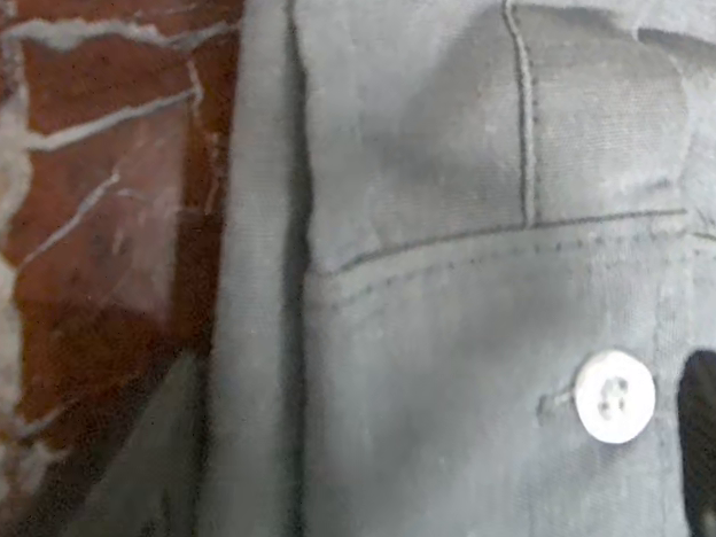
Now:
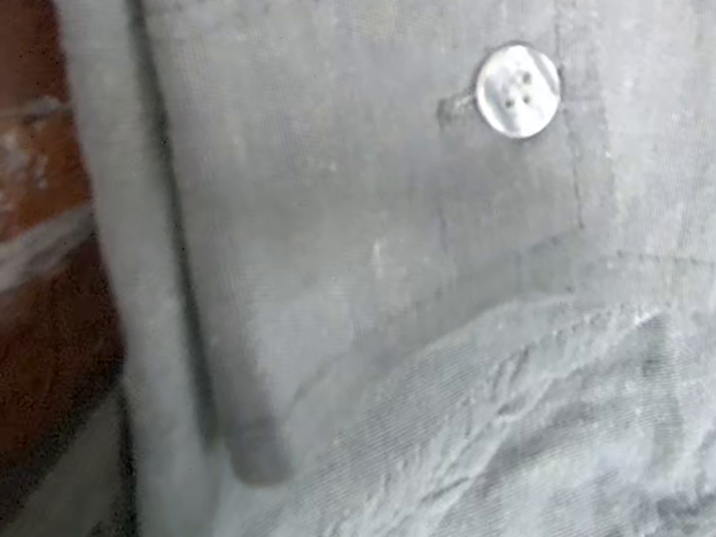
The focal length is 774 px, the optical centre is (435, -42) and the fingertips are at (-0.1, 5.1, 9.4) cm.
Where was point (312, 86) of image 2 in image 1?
[433, 381]
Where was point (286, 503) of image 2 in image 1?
out of view
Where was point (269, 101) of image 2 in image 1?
[395, 395]
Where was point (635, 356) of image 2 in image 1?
out of view
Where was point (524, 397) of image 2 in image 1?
out of view
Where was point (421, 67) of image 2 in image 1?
[528, 366]
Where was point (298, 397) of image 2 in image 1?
out of view
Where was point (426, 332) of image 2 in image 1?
out of view
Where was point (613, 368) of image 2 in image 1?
out of view
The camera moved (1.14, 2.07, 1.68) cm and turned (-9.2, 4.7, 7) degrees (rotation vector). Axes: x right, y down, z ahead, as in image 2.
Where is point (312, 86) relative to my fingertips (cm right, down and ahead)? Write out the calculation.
Same point in image 1: (433, 381)
Lens distortion: small, but non-square pixels can throw off triangulation
Estimated depth ≈ 9.1 cm
Right of the camera = (x - centre x) × depth / focal length = (312 - 435) × 9.1 / 774 = -1.4 cm
Down from the camera = (y - centre y) × depth / focal length = (86 - (-42)) × 9.1 / 774 = 1.5 cm
Offset = (right, down, depth) - fingertips = (-1.4, 1.5, 9.1) - (-0.1, 5.1, 9.4) = (-1.3, -3.6, -0.3) cm
Is that point where the fingertips would close? no
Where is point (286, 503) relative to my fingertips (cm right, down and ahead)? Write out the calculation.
Same point in image 1: out of view, so can't triangulate
Estimated depth ≈ 9.5 cm
Right of the camera ≈ -1.8 cm
Down from the camera ≈ 6.3 cm
Offset = (right, down, depth) - fingertips = (-1.8, 6.3, 9.5) - (-0.1, 5.1, 9.4) = (-1.7, 1.2, 0.1) cm
Is that point where the fingertips would close? maybe
